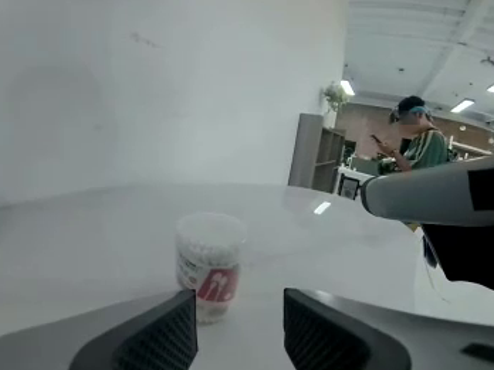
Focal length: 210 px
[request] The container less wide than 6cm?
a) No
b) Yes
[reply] b) Yes
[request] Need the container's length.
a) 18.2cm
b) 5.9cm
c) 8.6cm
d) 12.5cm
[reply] c) 8.6cm
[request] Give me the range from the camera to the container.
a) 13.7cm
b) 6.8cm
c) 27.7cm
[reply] a) 13.7cm
